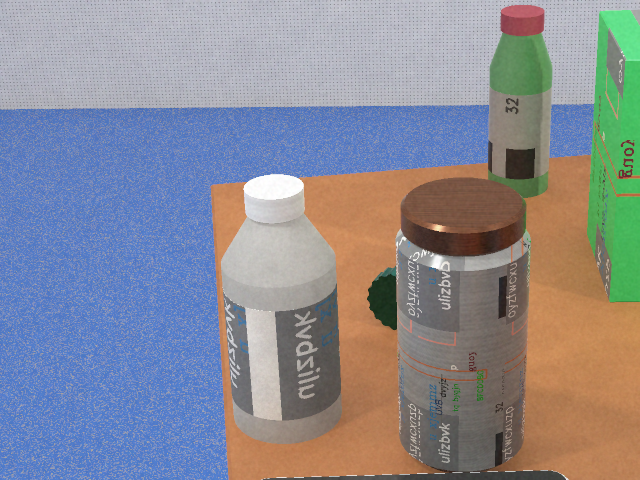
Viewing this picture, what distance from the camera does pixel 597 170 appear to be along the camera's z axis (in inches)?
33.03

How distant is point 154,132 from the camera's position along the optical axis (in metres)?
3.26

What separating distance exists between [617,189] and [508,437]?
0.633 ft

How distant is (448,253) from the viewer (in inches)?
23.66

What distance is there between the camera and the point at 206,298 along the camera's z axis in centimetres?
249.7

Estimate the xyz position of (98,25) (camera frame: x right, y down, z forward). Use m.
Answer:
(-0.562, -0.544, 3.325)

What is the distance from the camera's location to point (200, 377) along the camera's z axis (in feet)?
7.38

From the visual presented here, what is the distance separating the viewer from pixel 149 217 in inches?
111.27

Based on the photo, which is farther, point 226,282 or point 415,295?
point 226,282

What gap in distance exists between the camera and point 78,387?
88.10 inches

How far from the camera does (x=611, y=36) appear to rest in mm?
778

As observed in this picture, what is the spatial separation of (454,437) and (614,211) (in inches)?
8.24

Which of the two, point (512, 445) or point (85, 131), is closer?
point (512, 445)

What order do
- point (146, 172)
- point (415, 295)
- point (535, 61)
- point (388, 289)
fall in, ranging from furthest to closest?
point (146, 172) > point (535, 61) > point (388, 289) > point (415, 295)

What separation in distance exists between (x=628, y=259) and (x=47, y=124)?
271.5 cm

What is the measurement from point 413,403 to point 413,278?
7.1cm

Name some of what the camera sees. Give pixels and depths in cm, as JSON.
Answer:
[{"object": "bottle", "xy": [281, 318], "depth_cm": 65.4}]

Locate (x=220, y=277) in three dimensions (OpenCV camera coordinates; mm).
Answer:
(-65, 25, 857)
